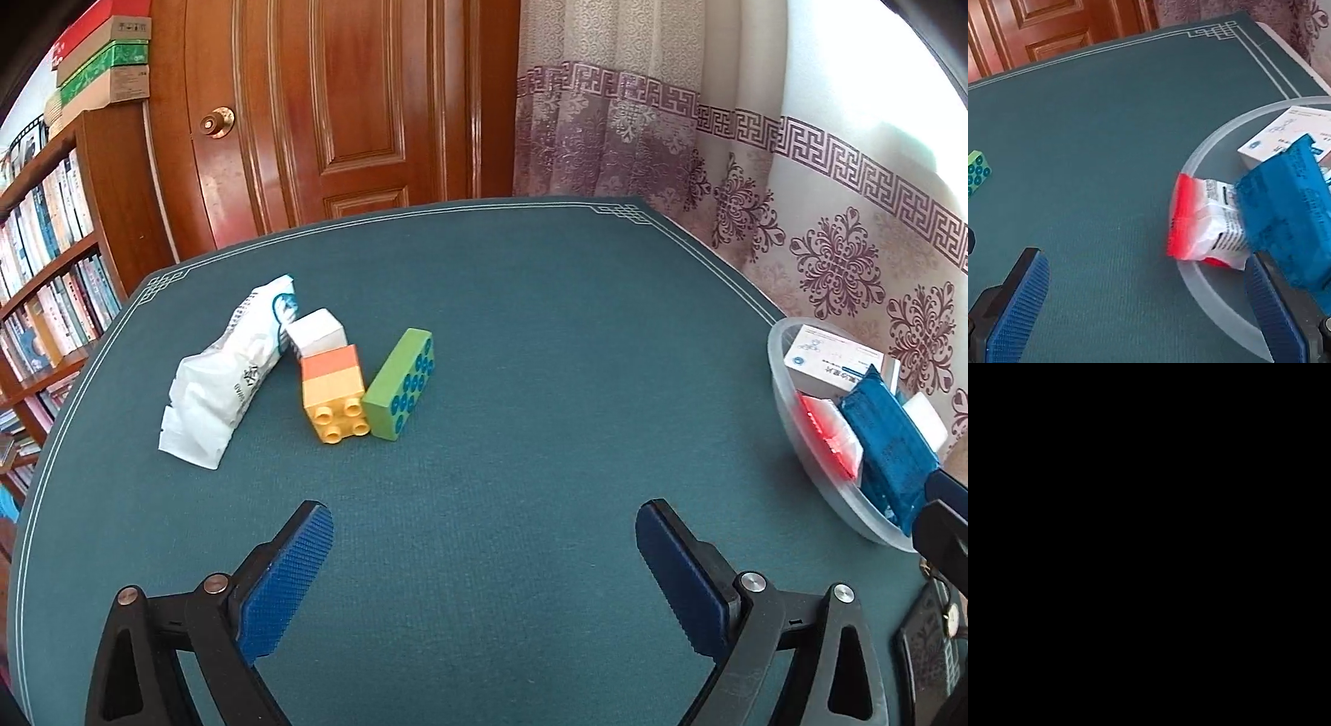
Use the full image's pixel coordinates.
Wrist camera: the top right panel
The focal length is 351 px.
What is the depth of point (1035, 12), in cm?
88.3
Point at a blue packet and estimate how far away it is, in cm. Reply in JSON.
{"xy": [1297, 208], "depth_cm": 14.9}
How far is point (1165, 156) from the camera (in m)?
0.313
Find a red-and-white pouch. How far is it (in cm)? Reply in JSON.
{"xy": [1203, 219], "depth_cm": 18.4}
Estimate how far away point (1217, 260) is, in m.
0.186
